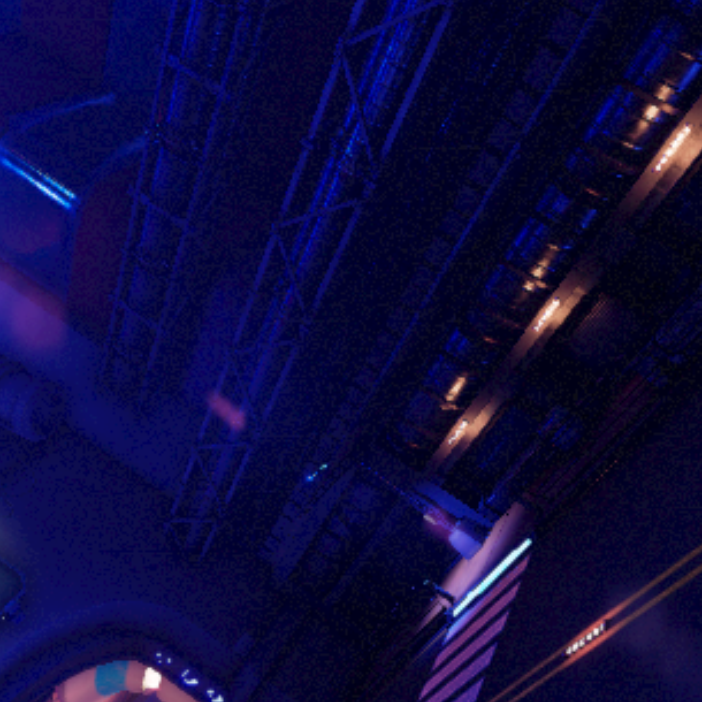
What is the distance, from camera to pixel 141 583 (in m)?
29.5

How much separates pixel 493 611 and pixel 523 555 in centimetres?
180

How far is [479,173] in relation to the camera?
19.9 metres

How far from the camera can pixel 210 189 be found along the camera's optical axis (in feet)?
89.7

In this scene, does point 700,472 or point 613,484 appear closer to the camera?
point 700,472

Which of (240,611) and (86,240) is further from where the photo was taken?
(86,240)

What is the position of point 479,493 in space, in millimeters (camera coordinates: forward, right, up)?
(25171, 4424, -5056)

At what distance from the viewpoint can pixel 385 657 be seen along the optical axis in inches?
1081

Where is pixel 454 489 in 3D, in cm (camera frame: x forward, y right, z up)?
(2524, 356, -491)

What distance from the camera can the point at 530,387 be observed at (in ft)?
74.0

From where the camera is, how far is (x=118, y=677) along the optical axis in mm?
35170

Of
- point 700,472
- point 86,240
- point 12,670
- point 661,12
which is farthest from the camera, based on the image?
point 86,240

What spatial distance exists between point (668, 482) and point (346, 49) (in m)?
12.1

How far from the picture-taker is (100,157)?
34076mm

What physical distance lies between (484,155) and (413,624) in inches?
654

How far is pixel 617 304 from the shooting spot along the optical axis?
20536mm

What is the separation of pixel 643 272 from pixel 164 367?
2069 centimetres

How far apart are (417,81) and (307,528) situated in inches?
683

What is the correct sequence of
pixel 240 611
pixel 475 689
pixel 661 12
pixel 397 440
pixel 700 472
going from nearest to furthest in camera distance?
pixel 700 472 < pixel 475 689 < pixel 661 12 < pixel 397 440 < pixel 240 611

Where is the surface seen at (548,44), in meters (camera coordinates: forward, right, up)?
(18.09, 4.42, 6.70)

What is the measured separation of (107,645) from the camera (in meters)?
30.6

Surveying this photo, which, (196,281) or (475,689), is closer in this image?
(475,689)

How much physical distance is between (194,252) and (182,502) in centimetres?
1062
